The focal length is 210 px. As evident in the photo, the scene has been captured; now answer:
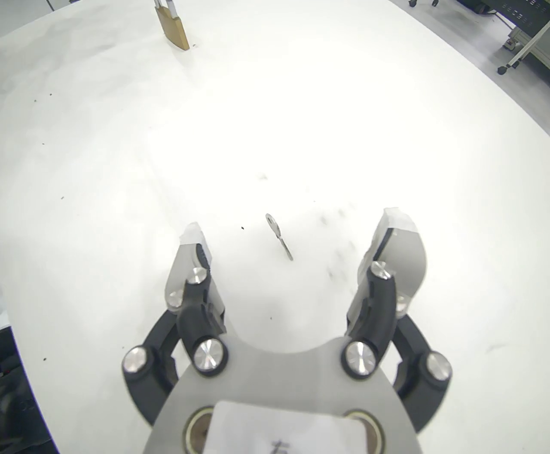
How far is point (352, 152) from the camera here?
0.191 meters

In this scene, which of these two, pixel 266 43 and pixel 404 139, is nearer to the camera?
pixel 404 139

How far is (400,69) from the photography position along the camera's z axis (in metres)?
0.245

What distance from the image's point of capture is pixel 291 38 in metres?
0.251

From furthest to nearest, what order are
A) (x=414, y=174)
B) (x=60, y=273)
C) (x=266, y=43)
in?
(x=266, y=43), (x=414, y=174), (x=60, y=273)

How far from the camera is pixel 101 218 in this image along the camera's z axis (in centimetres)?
15.8

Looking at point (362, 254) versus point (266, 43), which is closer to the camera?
point (362, 254)

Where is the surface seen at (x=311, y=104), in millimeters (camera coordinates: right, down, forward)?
(36, -116, 210)

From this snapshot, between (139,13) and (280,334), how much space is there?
17.49 inches

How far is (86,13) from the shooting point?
26.6 cm

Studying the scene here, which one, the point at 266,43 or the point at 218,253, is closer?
the point at 218,253

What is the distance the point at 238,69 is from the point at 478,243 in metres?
0.295

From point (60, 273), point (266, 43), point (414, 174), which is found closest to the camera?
point (60, 273)

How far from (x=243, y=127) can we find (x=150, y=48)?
0.177 metres

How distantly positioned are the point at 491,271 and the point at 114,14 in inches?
21.76

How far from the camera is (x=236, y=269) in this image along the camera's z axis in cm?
14.8

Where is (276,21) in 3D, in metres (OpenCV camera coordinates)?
(-0.001, -0.266, 0.264)

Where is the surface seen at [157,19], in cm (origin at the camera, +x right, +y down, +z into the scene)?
(-16.6, -27.4, 25.8)

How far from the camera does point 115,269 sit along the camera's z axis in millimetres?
145

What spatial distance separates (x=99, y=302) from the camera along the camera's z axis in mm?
137

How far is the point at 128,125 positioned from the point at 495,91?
0.453m

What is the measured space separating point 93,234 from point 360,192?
0.222 m

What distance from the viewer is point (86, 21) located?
0.846ft
